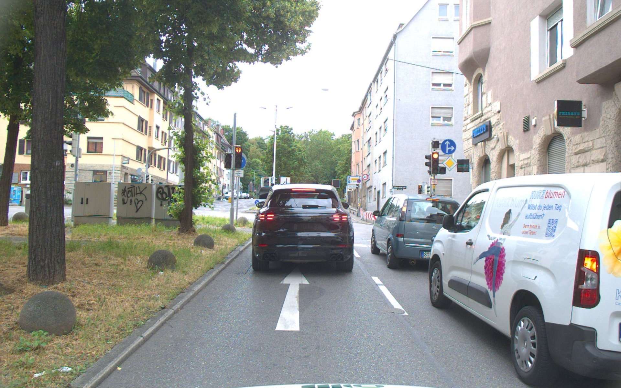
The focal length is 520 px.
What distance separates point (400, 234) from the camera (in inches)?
430

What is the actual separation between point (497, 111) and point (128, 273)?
14.9 m

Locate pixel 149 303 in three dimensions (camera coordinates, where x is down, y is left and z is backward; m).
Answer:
(1.35, 2.10, -6.59)

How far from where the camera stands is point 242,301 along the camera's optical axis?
745cm

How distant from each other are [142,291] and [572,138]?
11.4 m

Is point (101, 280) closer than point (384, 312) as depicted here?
No

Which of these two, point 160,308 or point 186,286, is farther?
point 186,286

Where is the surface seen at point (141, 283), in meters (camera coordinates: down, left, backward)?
(1.26, 2.48, -7.44)

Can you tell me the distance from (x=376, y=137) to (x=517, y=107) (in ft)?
121

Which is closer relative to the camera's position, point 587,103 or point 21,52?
point 21,52

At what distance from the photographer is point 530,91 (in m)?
16.2

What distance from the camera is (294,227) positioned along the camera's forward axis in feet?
31.2

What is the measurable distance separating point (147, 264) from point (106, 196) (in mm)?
8795

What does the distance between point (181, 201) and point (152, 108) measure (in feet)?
156

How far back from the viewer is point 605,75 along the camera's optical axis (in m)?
11.5

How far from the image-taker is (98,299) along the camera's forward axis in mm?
6307

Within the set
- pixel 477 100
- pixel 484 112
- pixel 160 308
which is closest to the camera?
pixel 160 308

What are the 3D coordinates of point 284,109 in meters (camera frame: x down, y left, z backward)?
(-7.65, 3.08, -51.75)

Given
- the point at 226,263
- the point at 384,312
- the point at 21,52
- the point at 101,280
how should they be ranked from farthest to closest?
1. the point at 226,263
2. the point at 21,52
3. the point at 101,280
4. the point at 384,312

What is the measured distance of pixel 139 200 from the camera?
16.9 meters

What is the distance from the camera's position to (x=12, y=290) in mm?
6096

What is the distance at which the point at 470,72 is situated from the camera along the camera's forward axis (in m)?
21.7

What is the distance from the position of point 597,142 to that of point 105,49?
10.9 m
